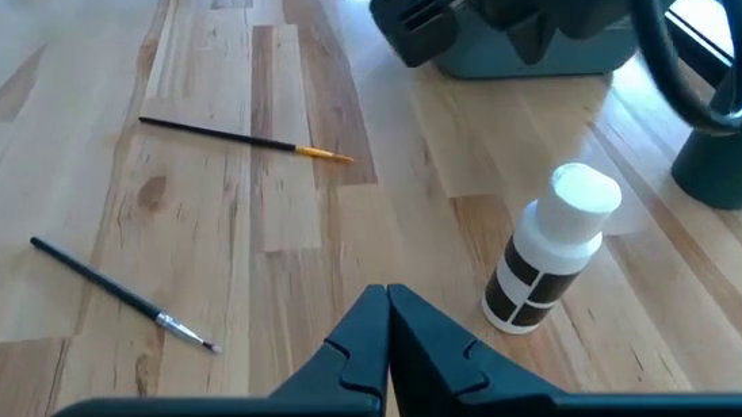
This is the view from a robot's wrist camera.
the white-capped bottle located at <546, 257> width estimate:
3.3 centimeters
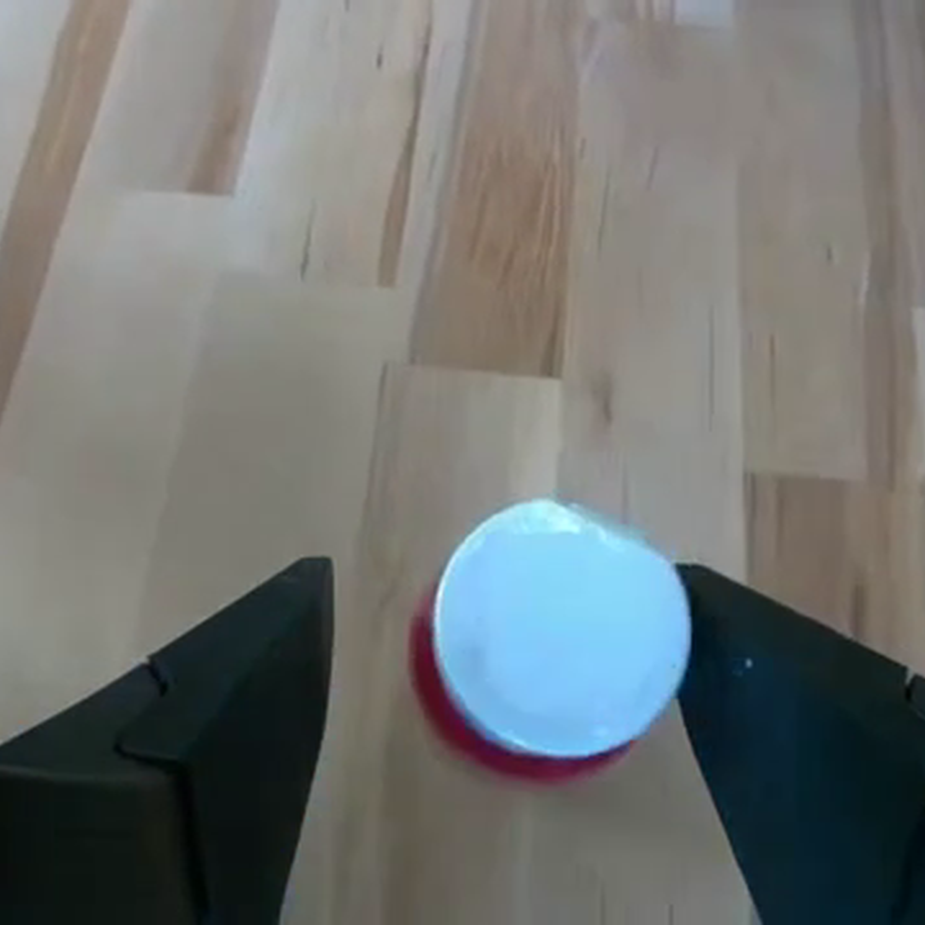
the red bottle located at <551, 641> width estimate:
2.7 centimeters
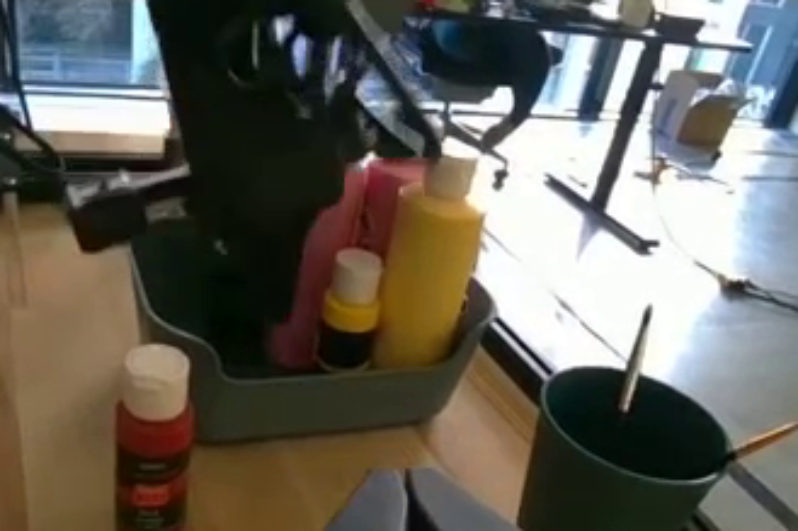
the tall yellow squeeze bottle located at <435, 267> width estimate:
4.9 centimeters
